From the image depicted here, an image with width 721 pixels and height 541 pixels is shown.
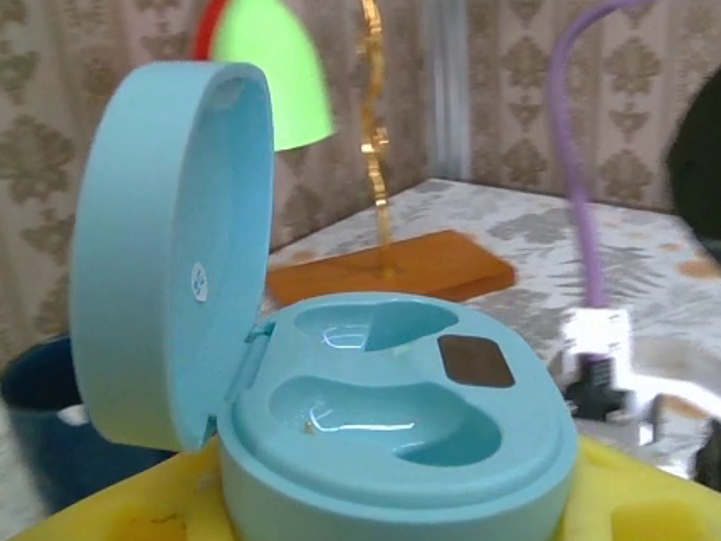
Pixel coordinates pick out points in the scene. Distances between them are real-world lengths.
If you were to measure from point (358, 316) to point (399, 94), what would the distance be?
0.81 m

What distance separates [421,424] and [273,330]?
0.084 ft

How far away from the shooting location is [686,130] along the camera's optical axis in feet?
0.61

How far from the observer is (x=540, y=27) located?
81.0 cm

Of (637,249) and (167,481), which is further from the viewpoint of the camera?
(637,249)

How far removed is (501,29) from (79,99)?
21.51 inches

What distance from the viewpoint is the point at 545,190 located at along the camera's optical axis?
2.941 feet

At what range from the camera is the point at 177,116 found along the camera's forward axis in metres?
0.06

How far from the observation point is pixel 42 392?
15.33 inches

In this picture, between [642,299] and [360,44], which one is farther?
[360,44]

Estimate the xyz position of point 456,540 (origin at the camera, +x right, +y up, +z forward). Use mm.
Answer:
(8, -23, 57)

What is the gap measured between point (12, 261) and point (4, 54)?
0.16 meters

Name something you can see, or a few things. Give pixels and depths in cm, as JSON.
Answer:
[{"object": "light blue charging case", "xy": [385, 415], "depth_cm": 7.5}]

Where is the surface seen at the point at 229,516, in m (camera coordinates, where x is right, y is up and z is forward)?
(-0.013, -0.025, 0.069)

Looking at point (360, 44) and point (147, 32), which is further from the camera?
point (360, 44)

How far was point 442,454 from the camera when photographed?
0.07m

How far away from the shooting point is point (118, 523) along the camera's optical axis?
0.07m

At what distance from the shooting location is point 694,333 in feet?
1.66
